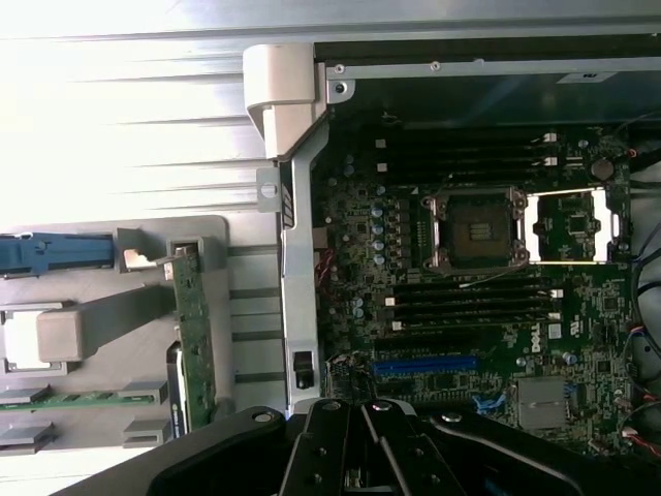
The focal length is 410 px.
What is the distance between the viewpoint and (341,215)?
0.358 metres

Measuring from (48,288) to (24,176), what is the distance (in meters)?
0.106

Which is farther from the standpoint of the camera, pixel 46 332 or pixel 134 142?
pixel 134 142

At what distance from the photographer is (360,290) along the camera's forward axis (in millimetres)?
361

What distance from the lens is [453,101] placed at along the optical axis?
0.285 metres

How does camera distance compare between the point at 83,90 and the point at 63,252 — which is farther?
the point at 83,90

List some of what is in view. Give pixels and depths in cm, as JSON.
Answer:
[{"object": "gpu", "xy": [194, 340], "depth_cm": 31.6}]

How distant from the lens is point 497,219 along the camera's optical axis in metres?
0.362

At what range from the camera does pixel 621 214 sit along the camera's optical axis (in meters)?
0.368

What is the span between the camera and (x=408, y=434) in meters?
0.093

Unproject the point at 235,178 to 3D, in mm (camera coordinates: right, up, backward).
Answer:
(-86, 69, -374)

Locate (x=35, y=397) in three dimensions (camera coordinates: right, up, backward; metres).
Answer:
(-0.257, -0.127, -0.352)

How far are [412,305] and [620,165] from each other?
0.229 meters

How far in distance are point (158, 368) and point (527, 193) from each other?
0.369m

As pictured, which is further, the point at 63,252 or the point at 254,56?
the point at 63,252

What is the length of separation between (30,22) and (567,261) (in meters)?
0.533

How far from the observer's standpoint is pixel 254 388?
380mm

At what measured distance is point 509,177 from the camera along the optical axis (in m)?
0.360
